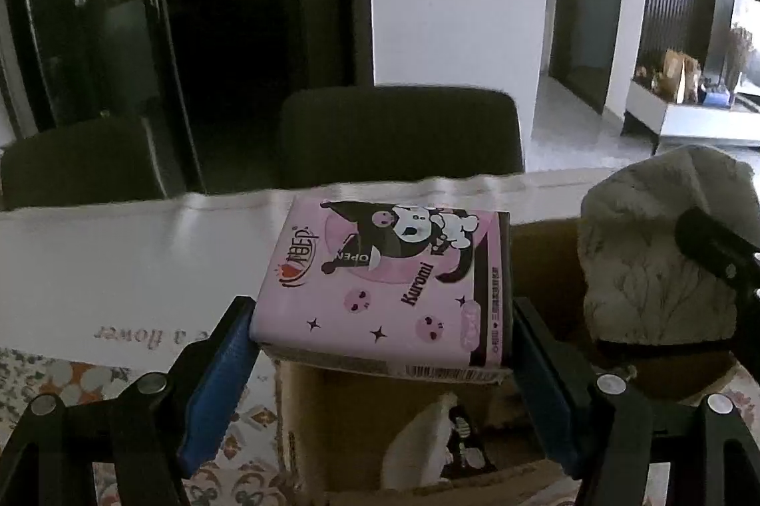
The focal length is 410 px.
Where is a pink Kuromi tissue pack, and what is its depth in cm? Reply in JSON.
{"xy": [385, 277], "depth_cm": 10.9}
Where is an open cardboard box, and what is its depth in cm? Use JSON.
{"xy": [425, 497], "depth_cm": 12.5}
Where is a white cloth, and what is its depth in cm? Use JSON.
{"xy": [86, 264], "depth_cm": 43.6}
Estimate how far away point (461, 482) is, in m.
0.124
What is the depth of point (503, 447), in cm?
25.6
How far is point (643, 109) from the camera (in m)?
2.063
